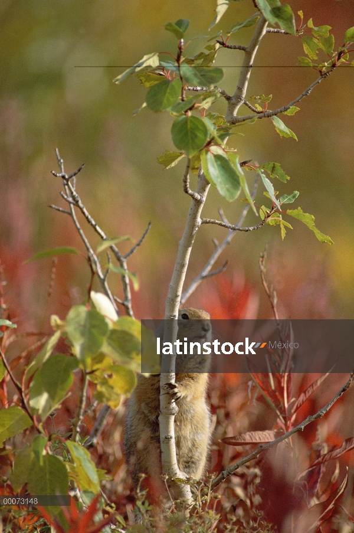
Is the bare twig at (78,202) further away from the camera than the green leaf at (51,383)?
(A) No
(B) Yes
(B) Yes
What's the camera depth reading for the surface at (114,336)?
(A) 7.6 inches
(B) 18.6 inches
(C) 29.0 inches
(D) 11.9 inches
(C) 29.0 inches
Is the gap between the camera and the surface at (74,322) smaller than 20 inches?
(A) No
(B) Yes
(A) No
